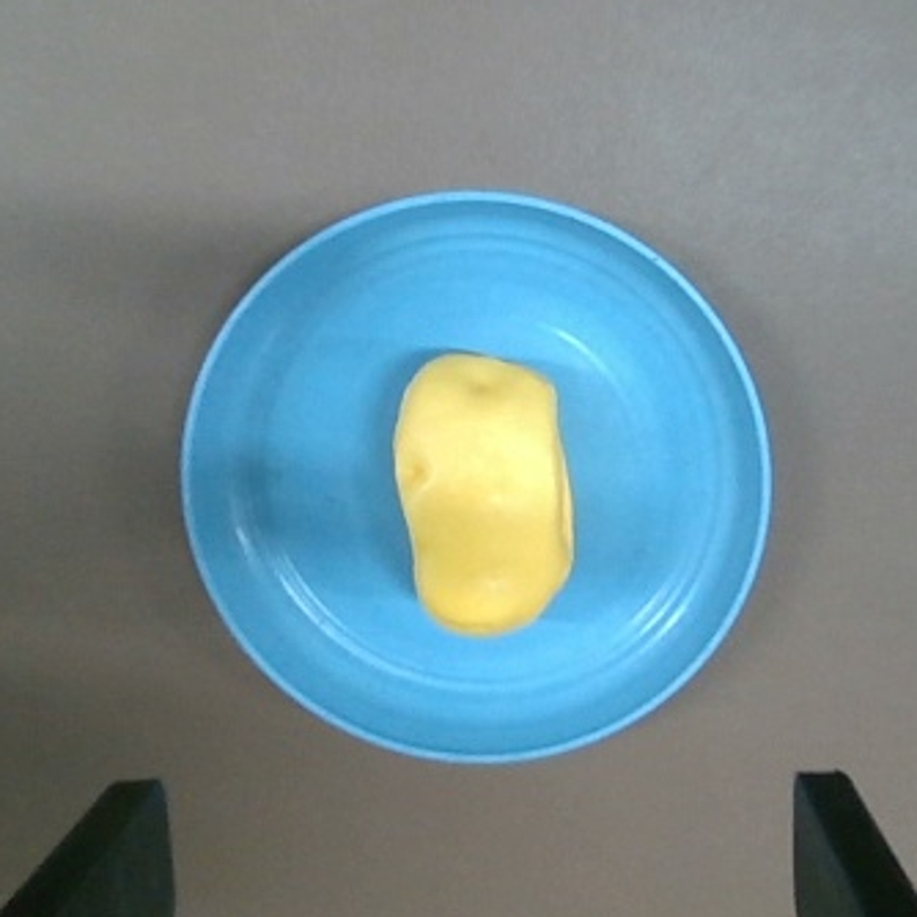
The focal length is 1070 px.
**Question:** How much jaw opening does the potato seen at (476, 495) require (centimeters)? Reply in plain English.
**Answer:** The width across the potato seen at (476, 495) works out to 5.2 cm.

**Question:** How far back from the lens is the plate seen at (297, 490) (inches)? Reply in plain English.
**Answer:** The plate seen at (297, 490) lies at roughly 14.4 in from the camera.

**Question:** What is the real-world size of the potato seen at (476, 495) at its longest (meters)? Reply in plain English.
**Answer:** The longest side of the potato seen at (476, 495) is approximately 0.086 m.

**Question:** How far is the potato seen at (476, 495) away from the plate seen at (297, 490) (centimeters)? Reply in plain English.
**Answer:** The potato seen at (476, 495) and the plate seen at (297, 490) sit about 8.1 cm from each other.

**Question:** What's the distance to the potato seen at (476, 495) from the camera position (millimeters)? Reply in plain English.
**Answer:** The distance from the camera to the potato seen at (476, 495) is 316 mm.

